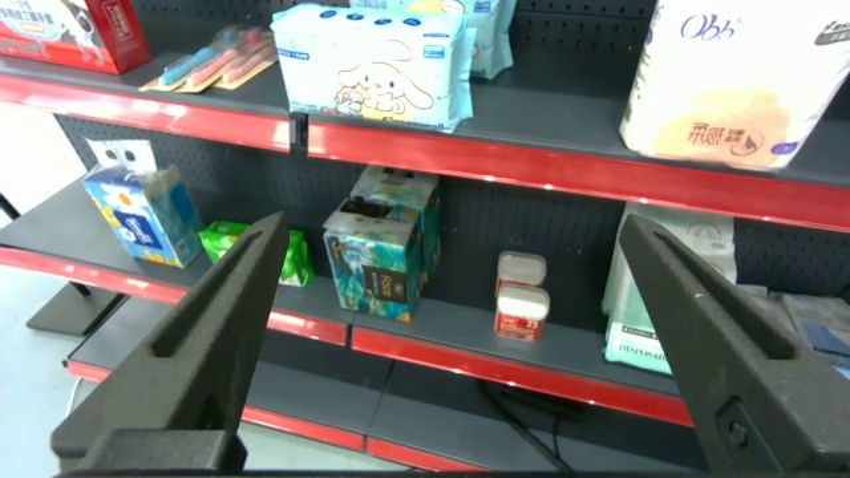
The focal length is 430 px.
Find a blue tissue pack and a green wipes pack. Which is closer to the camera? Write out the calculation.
Blue tissue pack: at (376, 64), depth ≈ 43.7 cm
Green wipes pack: at (219, 237), depth ≈ 77.5 cm
Compare the depths: 43.7 < 77.5
Closer: blue tissue pack
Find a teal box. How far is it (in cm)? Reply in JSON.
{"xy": [373, 240], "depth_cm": 65.3}
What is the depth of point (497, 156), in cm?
46.4
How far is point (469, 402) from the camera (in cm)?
102.5
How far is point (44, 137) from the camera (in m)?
1.446
